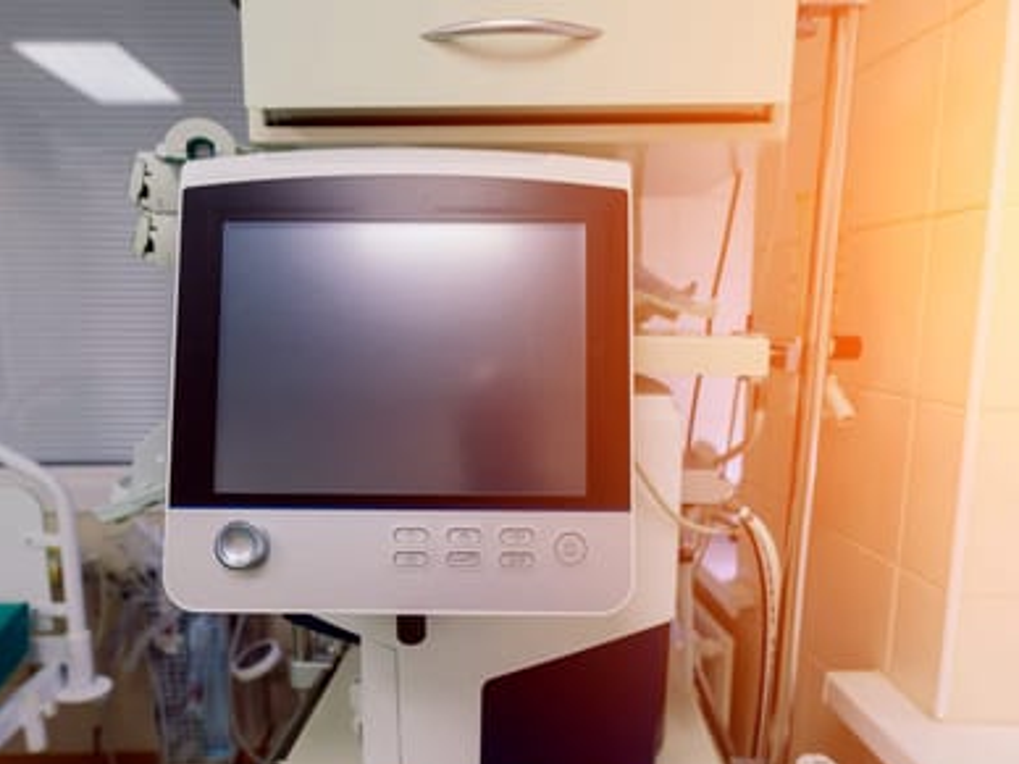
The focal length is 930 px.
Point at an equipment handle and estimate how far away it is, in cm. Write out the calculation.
Position in the image: (513, 30)
Edge pixels: (424, 32), (600, 30)
Apparent span = √((600 − 424)² + (32 − 30)²) = 176 px
Actual span ≈ 14.3 cm
Distance from the camera = focal length × actual span ÷ apparent span = 930 × 14.3 ÷ 176 = 75.6 cm
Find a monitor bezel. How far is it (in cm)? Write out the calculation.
Position in the image: (400, 208)
Edge pixels: (179, 318), (626, 318)
Apparent span = 626 − 179 = 447 px
Actual span ≈ 35.7 cm
Distance from the camera = focal length × actual span ÷ apparent span = 930 × 35.7 ÷ 447 = 74.3 cm
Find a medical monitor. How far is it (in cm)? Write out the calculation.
Position in the image: (400, 384)
Edge pixels: (263, 610), (537, 158)
Apparent span = √((537 − 263)² + (610 − 158)²) = 529 px
Actual span ≈ 42.4 cm
Distance from the camera = focal length × actual span ÷ apparent span = 930 × 42.4 ÷ 529 = 74.5 cm
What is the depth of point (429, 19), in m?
0.778
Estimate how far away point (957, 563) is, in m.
0.928
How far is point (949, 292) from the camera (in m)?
0.933
